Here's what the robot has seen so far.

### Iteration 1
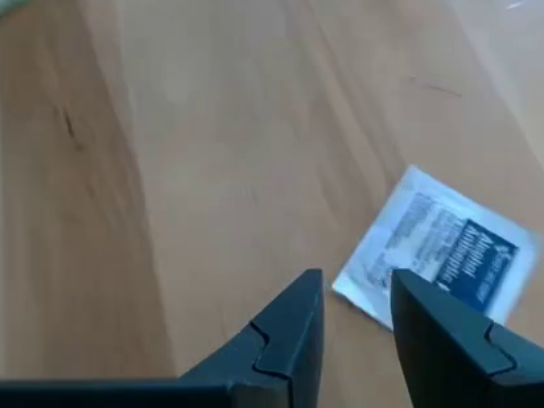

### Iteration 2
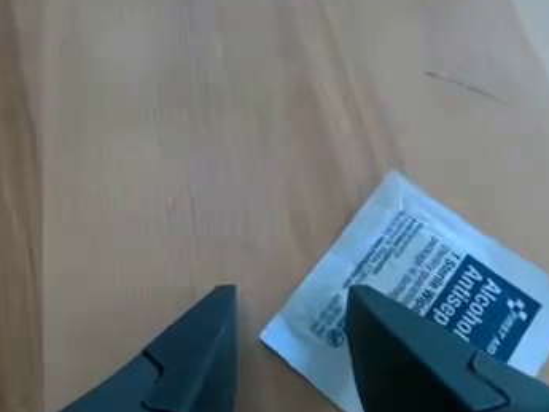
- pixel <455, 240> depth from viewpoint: 119 mm
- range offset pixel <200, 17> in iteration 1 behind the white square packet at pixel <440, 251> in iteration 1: 45 mm
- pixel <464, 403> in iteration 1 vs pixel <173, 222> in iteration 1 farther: pixel <173, 222> in iteration 1
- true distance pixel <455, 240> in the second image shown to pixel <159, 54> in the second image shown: 86 mm
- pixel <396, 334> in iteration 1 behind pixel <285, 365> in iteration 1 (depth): 34 mm
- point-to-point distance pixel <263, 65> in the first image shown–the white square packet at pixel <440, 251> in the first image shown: 95 mm
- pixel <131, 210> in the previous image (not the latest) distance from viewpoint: 144 mm
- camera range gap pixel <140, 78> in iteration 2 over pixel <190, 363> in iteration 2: 59 mm
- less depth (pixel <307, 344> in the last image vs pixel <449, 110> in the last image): pixel <307, 344> in the last image
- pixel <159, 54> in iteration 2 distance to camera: 131 mm
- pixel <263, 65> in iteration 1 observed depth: 166 mm
